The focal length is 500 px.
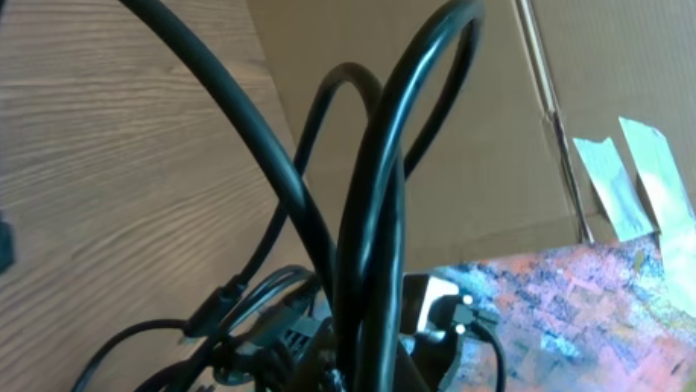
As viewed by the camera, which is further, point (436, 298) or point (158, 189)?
point (158, 189)

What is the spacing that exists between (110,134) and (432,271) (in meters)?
0.585

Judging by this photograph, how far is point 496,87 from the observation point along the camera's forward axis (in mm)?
764

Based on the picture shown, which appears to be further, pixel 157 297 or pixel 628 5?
pixel 628 5

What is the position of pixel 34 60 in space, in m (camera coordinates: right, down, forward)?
(-0.303, -0.132, 0.478)

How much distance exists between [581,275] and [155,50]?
0.741 meters

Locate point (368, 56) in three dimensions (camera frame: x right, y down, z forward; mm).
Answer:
(35, -233, 817)

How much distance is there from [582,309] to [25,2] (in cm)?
89.2

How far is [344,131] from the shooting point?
87.1 cm

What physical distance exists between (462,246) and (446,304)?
0.564m

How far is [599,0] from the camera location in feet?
2.228

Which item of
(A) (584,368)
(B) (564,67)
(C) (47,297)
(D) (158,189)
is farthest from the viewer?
(A) (584,368)

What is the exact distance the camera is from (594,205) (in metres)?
0.768

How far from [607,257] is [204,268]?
24.74 inches

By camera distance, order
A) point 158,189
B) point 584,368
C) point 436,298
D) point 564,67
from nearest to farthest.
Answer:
point 436,298 → point 158,189 → point 564,67 → point 584,368

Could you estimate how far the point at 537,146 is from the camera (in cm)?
77.1

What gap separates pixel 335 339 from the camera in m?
0.081

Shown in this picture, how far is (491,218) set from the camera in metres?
0.832

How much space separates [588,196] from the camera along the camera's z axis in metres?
0.767

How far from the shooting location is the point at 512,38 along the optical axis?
733 mm

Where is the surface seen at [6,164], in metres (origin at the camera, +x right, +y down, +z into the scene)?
(-0.297, -0.027, 0.436)

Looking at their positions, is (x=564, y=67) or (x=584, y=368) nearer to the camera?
(x=564, y=67)

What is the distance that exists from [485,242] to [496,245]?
18 millimetres
